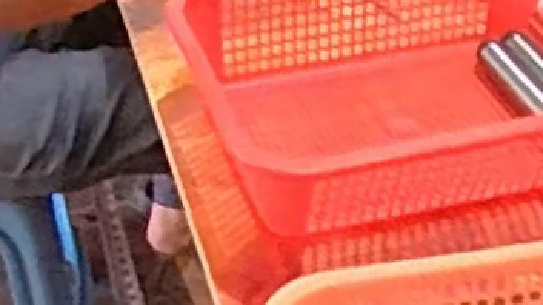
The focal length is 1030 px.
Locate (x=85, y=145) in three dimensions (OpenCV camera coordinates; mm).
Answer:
(-184, -7, 1003)

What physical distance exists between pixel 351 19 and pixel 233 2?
0.12 metres

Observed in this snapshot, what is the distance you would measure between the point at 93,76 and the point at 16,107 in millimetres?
84

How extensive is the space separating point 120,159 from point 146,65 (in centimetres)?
13.9

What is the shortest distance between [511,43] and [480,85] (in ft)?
0.14

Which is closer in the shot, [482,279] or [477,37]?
[482,279]

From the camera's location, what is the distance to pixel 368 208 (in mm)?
712

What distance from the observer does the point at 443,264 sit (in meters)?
0.59

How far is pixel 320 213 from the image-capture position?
698mm

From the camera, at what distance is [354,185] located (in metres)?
0.69

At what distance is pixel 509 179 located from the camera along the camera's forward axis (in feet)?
2.43

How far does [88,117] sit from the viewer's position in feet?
3.29

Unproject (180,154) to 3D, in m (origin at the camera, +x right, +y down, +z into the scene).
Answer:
(-0.071, 0.002, 0.794)

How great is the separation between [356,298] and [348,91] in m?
0.29

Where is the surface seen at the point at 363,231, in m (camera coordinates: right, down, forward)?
(0.064, 0.055, 0.724)

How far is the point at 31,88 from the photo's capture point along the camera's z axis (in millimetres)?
1028

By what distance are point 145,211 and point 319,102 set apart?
82.5 cm

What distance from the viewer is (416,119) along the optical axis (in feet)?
2.81

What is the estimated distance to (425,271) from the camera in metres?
0.59
